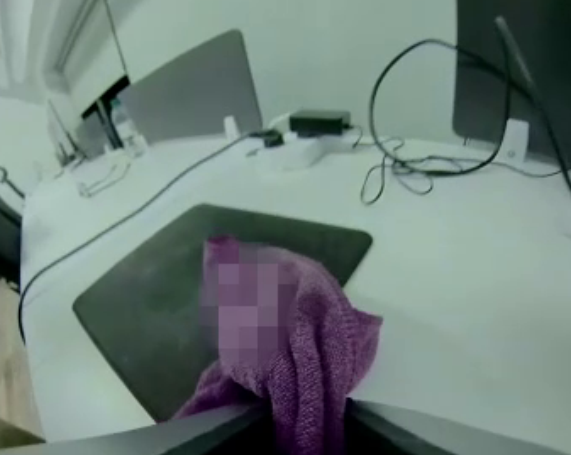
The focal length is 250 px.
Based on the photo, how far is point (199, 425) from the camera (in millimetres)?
69

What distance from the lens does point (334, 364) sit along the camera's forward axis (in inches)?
3.52

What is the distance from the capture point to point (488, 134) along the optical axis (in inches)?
12.76

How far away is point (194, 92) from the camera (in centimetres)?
68.9

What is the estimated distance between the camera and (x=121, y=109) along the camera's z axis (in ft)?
2.657

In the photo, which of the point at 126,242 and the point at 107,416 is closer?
the point at 107,416

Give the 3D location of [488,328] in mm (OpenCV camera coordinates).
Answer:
(124, 58, 120)

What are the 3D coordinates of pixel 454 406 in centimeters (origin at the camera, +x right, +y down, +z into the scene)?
(8.4, 8.7, 9.1)

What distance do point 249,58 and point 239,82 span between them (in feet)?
1.199

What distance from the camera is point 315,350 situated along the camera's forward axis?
0.305 feet

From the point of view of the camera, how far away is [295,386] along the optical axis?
8.7 cm

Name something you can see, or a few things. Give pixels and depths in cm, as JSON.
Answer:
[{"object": "purple cloth", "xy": [288, 347], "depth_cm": 9.6}]

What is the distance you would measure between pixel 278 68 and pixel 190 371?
0.907 meters

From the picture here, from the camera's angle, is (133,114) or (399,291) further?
(133,114)

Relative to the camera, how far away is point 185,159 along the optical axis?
0.630 metres

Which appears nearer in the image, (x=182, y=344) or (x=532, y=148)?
(x=182, y=344)

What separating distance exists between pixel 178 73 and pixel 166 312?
74.1cm

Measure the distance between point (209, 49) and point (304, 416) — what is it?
73.4cm
